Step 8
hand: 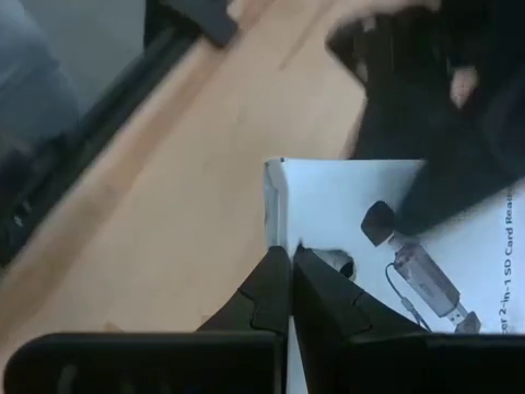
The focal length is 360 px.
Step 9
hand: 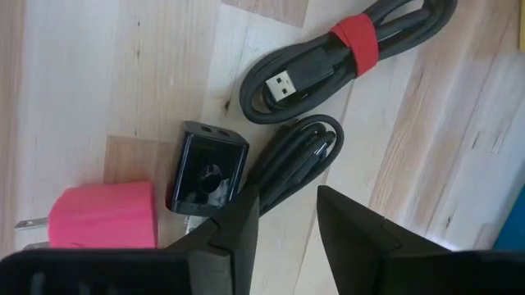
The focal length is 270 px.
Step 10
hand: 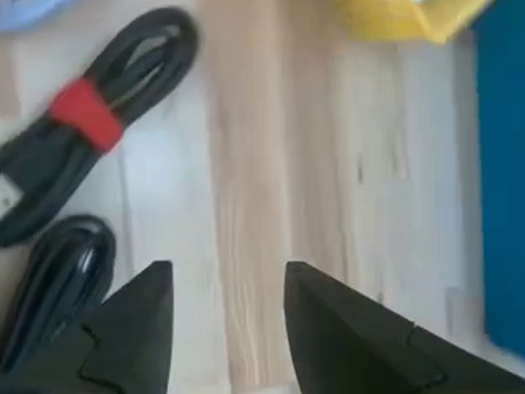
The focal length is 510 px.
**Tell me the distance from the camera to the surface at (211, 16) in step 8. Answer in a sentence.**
The surface at (211, 16) in step 8 is at a depth of 25.2 cm.

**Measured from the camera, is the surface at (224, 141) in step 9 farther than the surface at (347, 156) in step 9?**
No

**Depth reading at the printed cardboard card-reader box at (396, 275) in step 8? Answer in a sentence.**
The z-distance from the camera to the printed cardboard card-reader box at (396, 275) in step 8 is 11.5 cm.

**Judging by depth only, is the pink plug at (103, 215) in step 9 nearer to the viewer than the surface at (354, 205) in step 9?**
No

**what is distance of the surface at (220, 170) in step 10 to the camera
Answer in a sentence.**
The camera sees the surface at (220, 170) in step 10 at a depth of 25.4 cm.

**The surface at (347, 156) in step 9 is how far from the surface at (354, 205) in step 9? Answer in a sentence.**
From the surface at (354, 205) in step 9 to the surface at (347, 156) in step 9 it is 10.2 cm.

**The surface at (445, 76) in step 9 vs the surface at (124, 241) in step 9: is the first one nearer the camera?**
No

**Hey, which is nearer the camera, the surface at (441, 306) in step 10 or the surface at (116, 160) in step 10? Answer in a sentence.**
In the comparison between the surface at (441, 306) in step 10 and the surface at (116, 160) in step 10, the closer to the camera is the surface at (116, 160) in step 10.

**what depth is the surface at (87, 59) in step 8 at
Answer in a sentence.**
The surface at (87, 59) in step 8 lies at roughly 21.6 cm from the camera.

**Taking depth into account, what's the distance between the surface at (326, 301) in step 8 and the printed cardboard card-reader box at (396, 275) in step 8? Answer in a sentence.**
The straight-line distance between the surface at (326, 301) in step 8 and the printed cardboard card-reader box at (396, 275) in step 8 is 5.3 cm.

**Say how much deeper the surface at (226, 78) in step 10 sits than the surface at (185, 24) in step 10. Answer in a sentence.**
Along the optical axis, the surface at (226, 78) in step 10 is offset behind the surface at (185, 24) in step 10 by 3.9 cm.

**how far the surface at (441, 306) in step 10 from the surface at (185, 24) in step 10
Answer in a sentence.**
The vector from the surface at (441, 306) in step 10 to the surface at (185, 24) in step 10 has a length of 23.4 cm.

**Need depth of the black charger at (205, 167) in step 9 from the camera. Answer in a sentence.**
The black charger at (205, 167) in step 9 sits 12.1 cm from the camera.

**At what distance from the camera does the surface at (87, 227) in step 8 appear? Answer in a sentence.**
The range from the camera to the surface at (87, 227) in step 8 is 18.7 cm.

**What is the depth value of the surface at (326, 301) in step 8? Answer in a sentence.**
The z-distance from the camera to the surface at (326, 301) in step 8 is 7.2 cm.

